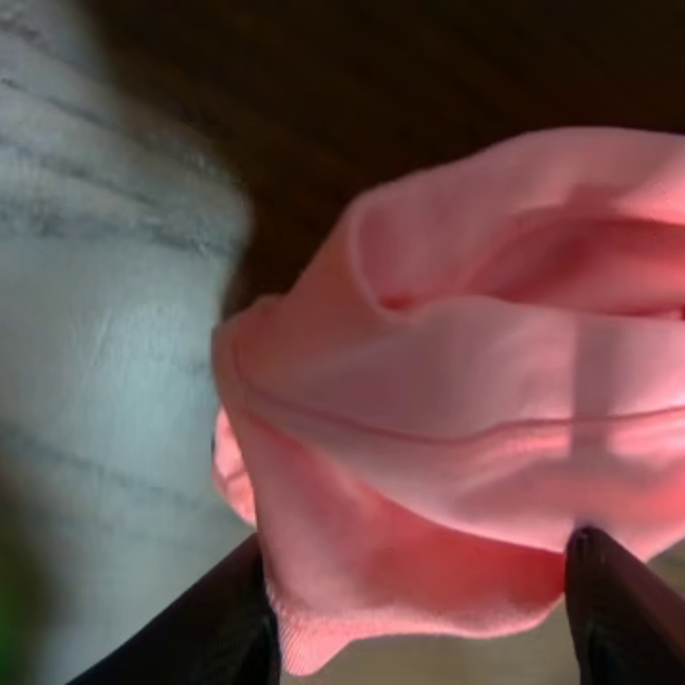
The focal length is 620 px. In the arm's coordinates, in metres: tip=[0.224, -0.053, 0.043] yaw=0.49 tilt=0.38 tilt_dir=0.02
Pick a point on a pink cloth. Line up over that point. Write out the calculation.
Pink cloth: pixel (642, 333)
Going straight down, the gripper lands at: (393, 486)
Offset right in the image ≈ 0.059 m
Offset up in the image ≈ 0.009 m
Image right, in the arm's axes = (cos(yaw), sin(yaw)) = (cos(0.49), sin(0.49)) = (0.882, 0.471)
Image up, in the arm's axes = (-sin(yaw), cos(yaw)) = (-0.471, 0.882)
Move = offset right × image right + offset up × image up = 0.059 × (0.882, 0.471) + 0.009 × (-0.471, 0.882) = (0.048, 0.036) m
Goal = tip + move = (0.224, -0.053) + (0.048, 0.036) = (0.272, -0.017) m
Distance to move = √(0.048² + 0.036²) = 0.060 m
Lined up before the move (within 0.02 m)? 0.060 ≥ 0.02, so no
